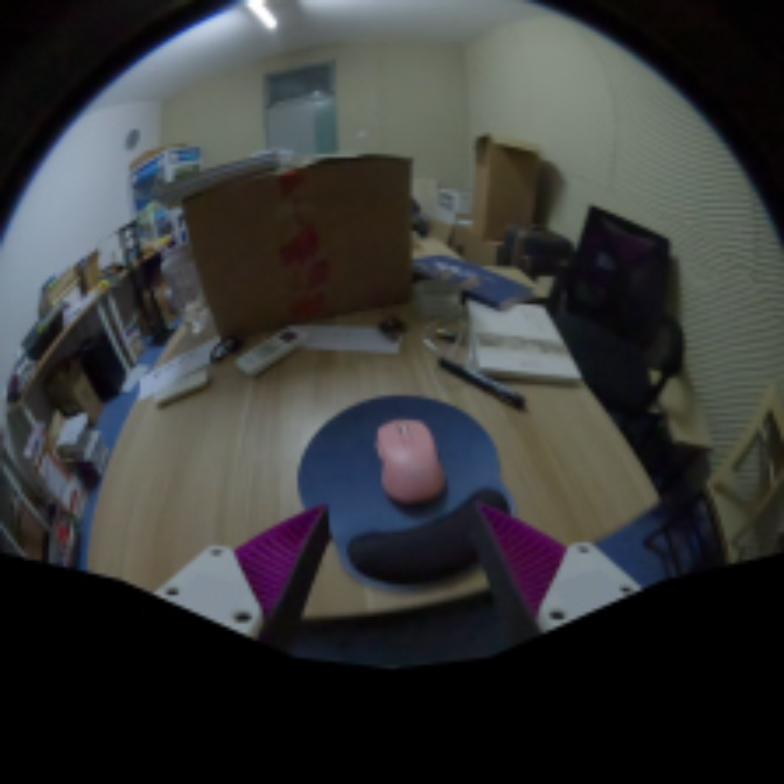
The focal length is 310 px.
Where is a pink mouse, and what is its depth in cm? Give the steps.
Position in the image: (411, 470)
Endpoints: (383, 462), (439, 462)
Size in the image = 439 − 383 = 56 px
Physical size ≈ 5.6 cm
Depth = focal length × physical size / size in the image = 310 × 5.6 / 56 = 31.0 cm
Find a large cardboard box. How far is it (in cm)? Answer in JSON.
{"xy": [330, 236], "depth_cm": 48.8}
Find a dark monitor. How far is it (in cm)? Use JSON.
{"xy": [617, 274], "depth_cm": 99.1}
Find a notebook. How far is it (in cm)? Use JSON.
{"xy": [519, 341], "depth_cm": 49.6}
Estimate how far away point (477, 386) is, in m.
0.433
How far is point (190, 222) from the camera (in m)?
0.380
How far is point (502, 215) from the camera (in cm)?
182.0
